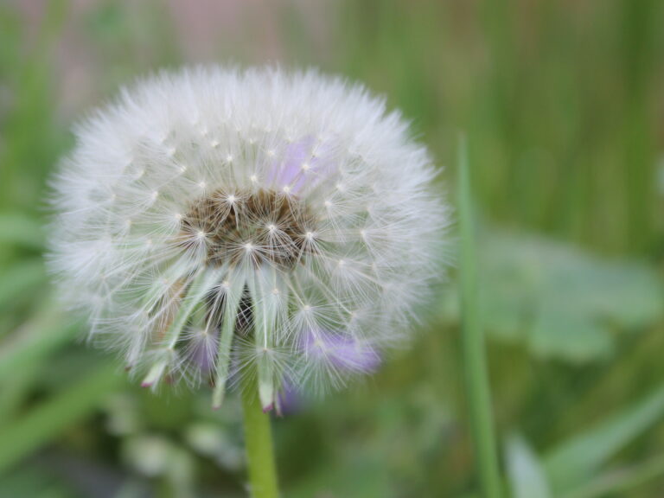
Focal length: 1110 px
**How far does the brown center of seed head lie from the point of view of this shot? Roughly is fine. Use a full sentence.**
Relative to the camera, the brown center of seed head sits at a depth of 12 cm.

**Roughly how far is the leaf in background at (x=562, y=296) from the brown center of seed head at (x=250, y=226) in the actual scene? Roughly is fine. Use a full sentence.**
A string stretched from the leaf in background at (x=562, y=296) to the brown center of seed head at (x=250, y=226) would measure 9 cm.

